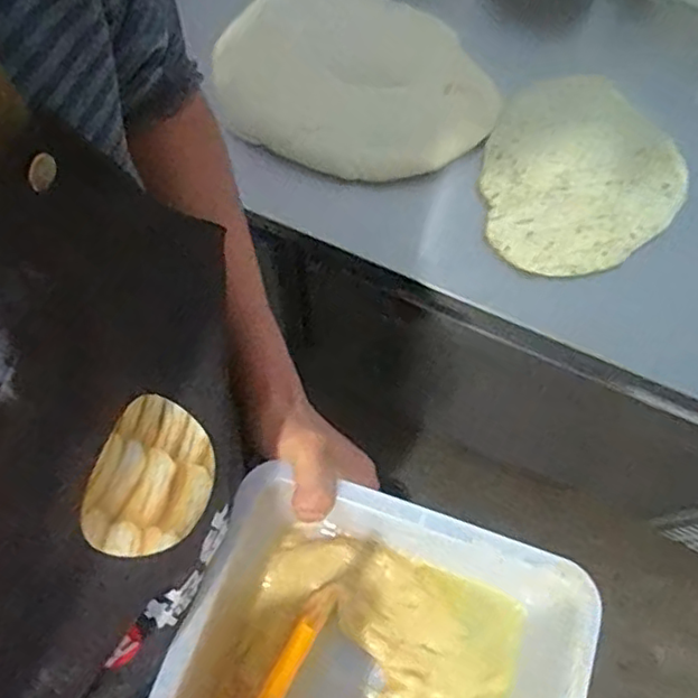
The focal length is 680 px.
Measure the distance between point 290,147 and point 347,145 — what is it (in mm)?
73

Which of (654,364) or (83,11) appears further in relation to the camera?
(654,364)

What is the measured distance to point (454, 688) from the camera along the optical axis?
18.54 inches

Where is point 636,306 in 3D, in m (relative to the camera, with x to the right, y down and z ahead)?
(0.353, -0.052, 0.828)

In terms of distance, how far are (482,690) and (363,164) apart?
2.044 feet

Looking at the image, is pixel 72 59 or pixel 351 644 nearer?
pixel 72 59

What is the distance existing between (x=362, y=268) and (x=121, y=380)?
0.550m

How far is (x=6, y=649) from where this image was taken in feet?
0.944

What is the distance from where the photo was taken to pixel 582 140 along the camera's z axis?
859mm

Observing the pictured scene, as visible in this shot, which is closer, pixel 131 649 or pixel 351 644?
pixel 131 649

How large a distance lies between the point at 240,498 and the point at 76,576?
129 millimetres

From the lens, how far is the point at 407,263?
82.5 centimetres

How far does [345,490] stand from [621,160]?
0.629 metres

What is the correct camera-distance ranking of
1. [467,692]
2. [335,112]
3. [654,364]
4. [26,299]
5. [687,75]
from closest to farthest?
[26,299]
[467,692]
[654,364]
[335,112]
[687,75]

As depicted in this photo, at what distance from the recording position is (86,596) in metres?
0.324

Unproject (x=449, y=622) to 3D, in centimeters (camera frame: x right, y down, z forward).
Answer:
(7.1, 19.3, 48.5)

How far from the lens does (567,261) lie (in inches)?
32.43

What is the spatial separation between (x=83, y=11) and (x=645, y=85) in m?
0.962

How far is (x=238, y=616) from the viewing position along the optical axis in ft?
1.574

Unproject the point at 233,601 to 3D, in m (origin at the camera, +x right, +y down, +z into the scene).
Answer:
(-0.081, 0.176, 0.484)

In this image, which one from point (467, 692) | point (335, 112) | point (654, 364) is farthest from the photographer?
point (335, 112)

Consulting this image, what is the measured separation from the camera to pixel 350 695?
0.472 m

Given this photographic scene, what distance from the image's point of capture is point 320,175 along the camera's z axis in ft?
2.841
